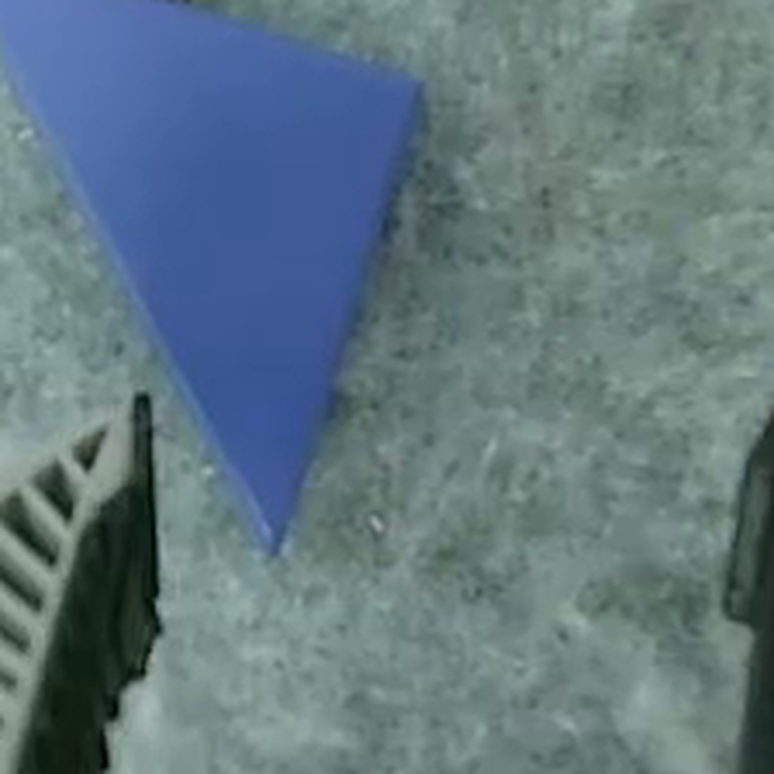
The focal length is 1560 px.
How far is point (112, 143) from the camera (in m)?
0.14
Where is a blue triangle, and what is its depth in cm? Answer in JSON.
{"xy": [202, 181], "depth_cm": 14.6}
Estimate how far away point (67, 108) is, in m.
0.14
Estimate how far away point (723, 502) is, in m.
0.16
